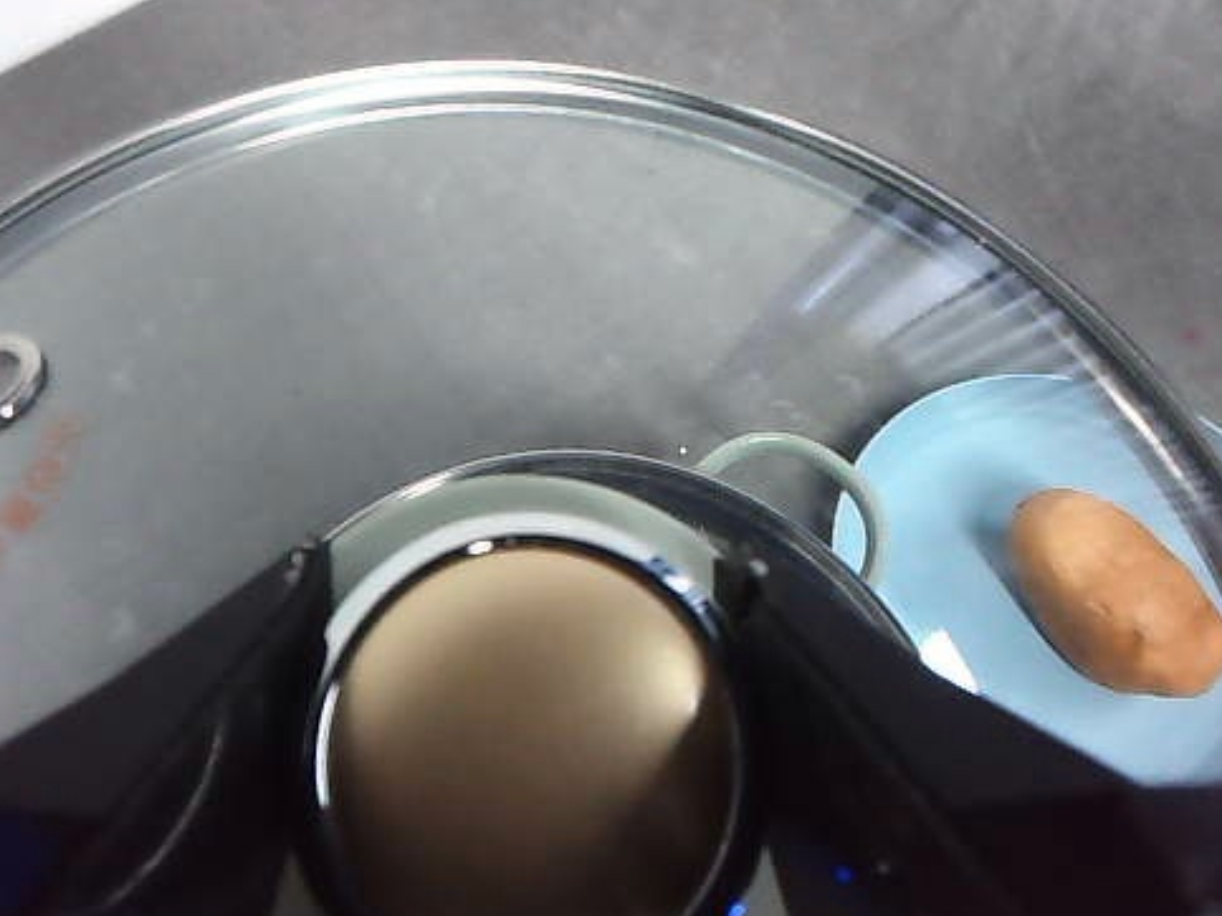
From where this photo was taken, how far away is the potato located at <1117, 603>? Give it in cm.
44.1 cm or so.
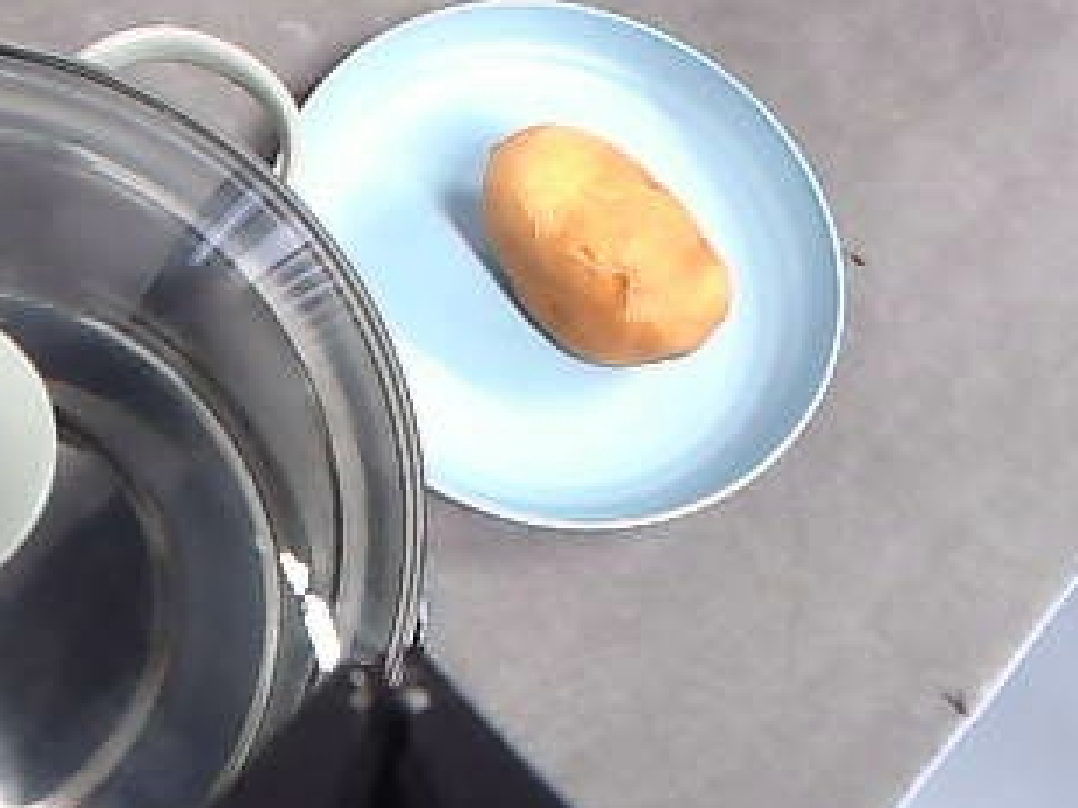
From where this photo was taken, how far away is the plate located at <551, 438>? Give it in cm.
53.6 cm or so.
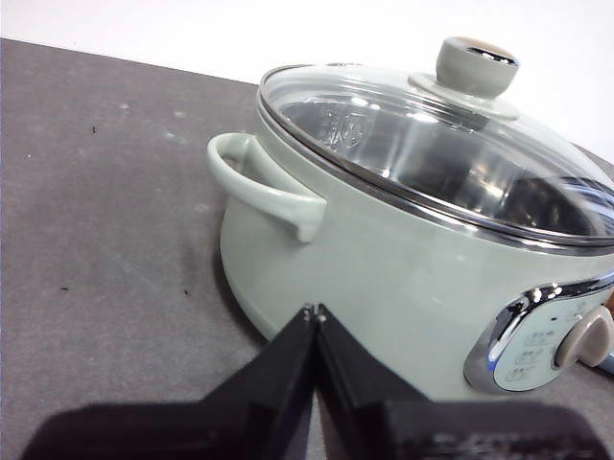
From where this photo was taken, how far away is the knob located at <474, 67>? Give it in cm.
24.3 cm or so.
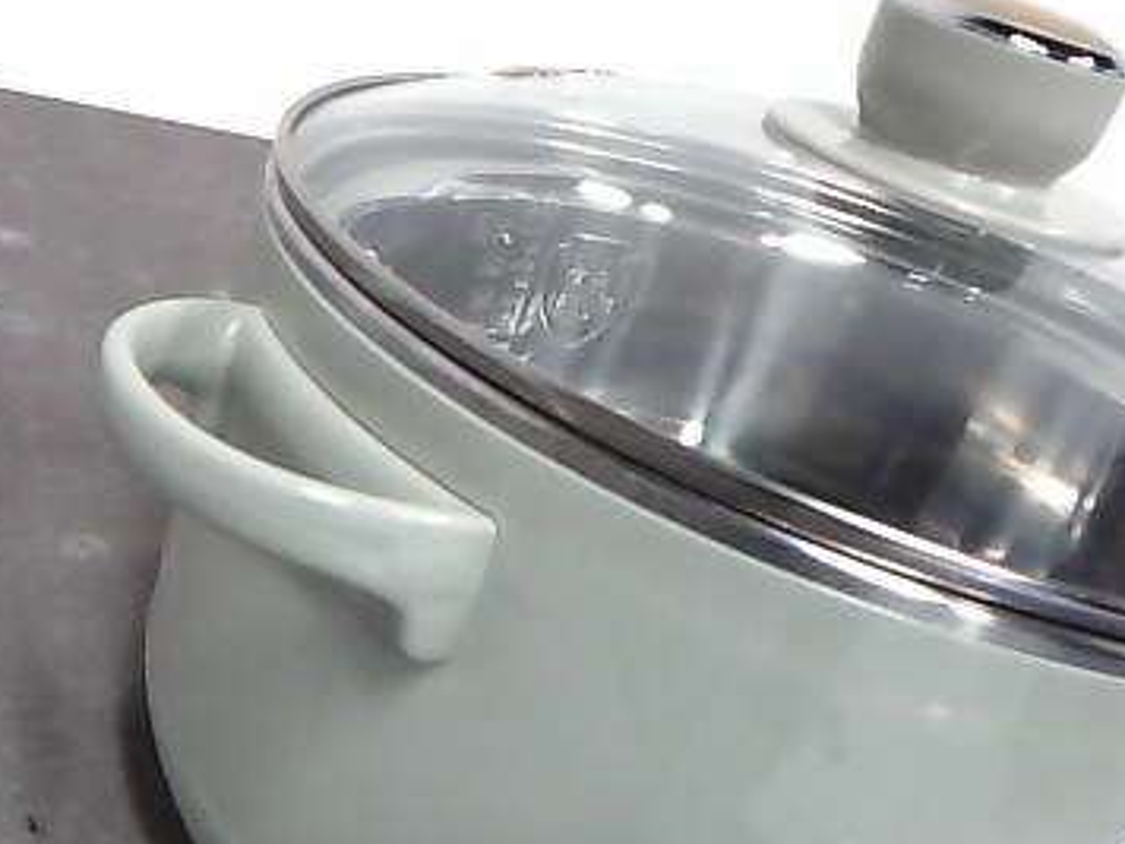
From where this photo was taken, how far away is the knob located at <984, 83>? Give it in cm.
24.2 cm or so.
